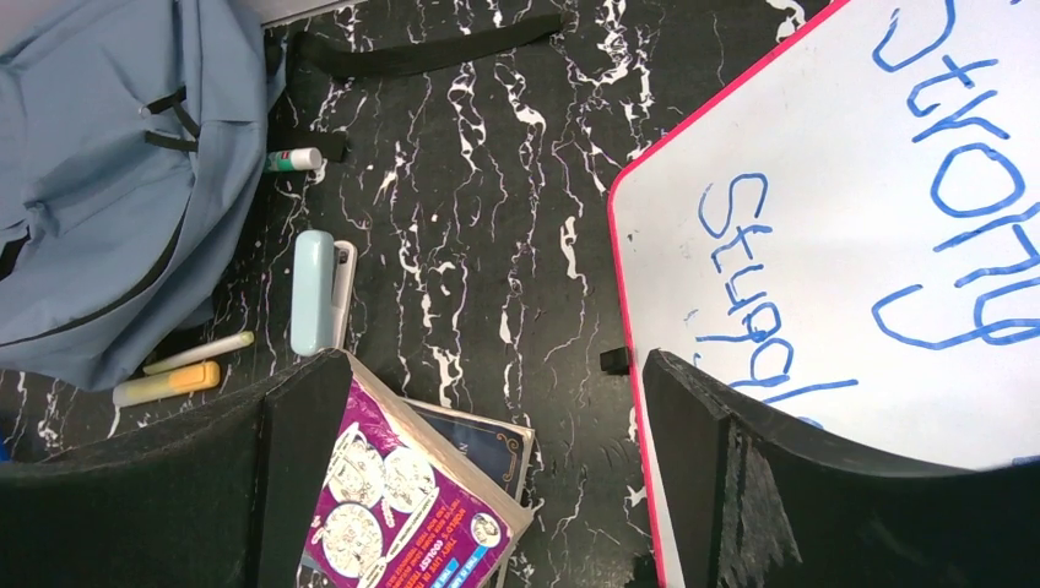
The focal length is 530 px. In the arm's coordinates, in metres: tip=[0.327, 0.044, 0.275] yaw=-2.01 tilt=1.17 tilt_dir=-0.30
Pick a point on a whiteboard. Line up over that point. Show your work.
Whiteboard: pixel (845, 208)
Spot straight below the gripper: (614, 413)
Gap right in the image ≈ 0.130 m
Gap up in the image ≈ 0.082 m
Image right, in the arm's axes = (cos(yaw), sin(yaw)) = (cos(-2.01), sin(-2.01)) = (-0.425, -0.905)
Image up, in the arm's axes = (-sin(yaw), cos(yaw)) = (0.905, -0.425)
Move = gap right * image right + gap up * image up = 0.130 * (-0.425, -0.905) + 0.082 * (0.905, -0.425) = (0.019, -0.152) m
Goal = tip + move = (0.327, 0.044) + (0.019, -0.152) = (0.346, -0.108) m
Length of the move = sqrt(0.019^2 + (-0.152)^2) = 0.153 m
Lined up before moving (within 0.02 m)? 0.153 >= 0.02, so no
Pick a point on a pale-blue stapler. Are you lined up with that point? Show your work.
Pale-blue stapler: pixel (315, 294)
Spot straight below the gripper: (614, 413)
Gap right in the image ≈ -0.230 m
Gap up in the image ≈ 0.099 m
Image right, in the arm's axes = (cos(yaw), sin(yaw)) = (cos(-2.01), sin(-2.01)) = (-0.425, -0.905)
Image up, in the arm's axes = (-sin(yaw), cos(yaw)) = (0.905, -0.425)
Move = gap right * image right + gap up * image up = -0.230 * (-0.425, -0.905) + 0.099 * (0.905, -0.425) = (0.187, 0.166) m
Goal = tip + move = (0.327, 0.044) + (0.187, 0.166) = (0.514, 0.210) m
Length of the move = sqrt(0.187^2 + 0.166^2) = 0.250 m
Lined up (within 0.02 m)? 0.250 >= 0.02, so no
